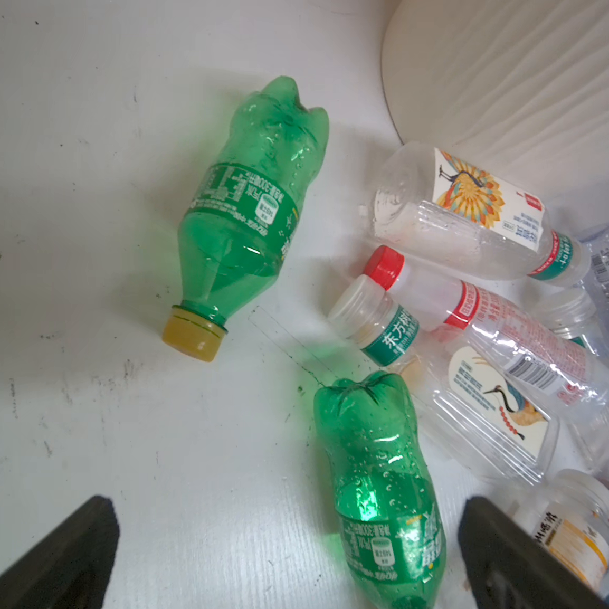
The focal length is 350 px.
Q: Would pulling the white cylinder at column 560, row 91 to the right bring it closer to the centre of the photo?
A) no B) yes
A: A
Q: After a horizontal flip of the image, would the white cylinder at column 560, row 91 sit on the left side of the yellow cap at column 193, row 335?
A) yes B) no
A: A
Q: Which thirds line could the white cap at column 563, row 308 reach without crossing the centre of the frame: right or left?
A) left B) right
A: B
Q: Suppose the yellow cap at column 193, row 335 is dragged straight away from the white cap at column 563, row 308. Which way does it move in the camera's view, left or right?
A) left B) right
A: A
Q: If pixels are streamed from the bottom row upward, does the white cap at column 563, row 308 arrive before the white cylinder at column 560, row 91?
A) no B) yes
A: B
